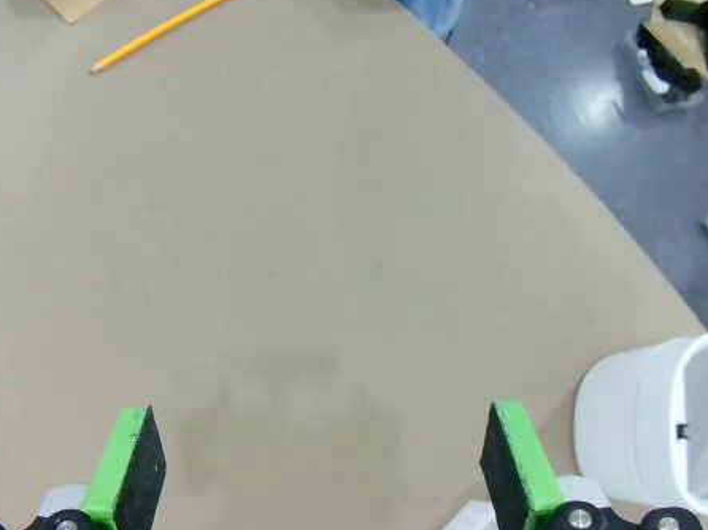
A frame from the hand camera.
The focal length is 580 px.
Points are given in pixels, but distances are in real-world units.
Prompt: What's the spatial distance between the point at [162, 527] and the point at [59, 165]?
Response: 31.3 cm

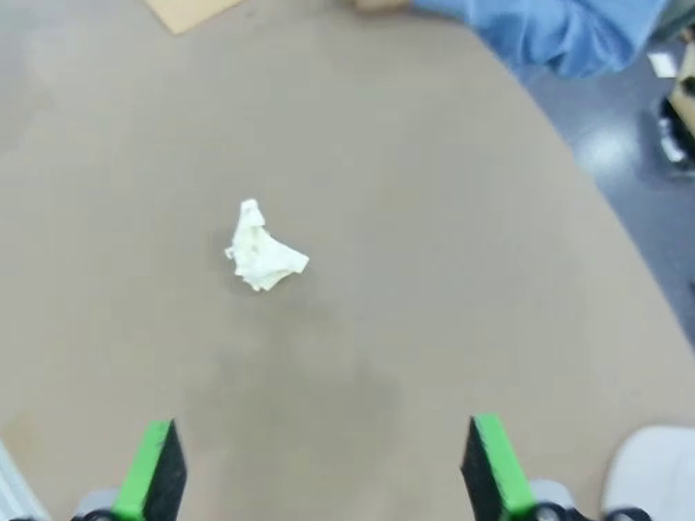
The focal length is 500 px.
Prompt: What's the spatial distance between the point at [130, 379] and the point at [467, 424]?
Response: 28.0 cm

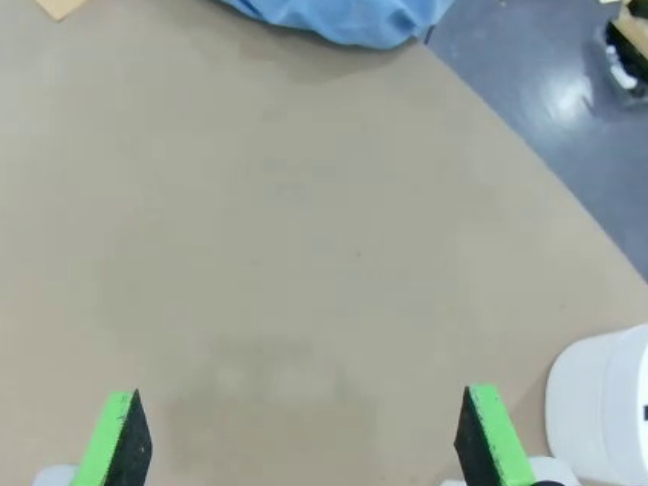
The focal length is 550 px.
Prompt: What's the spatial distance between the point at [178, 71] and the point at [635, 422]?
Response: 48.1 cm

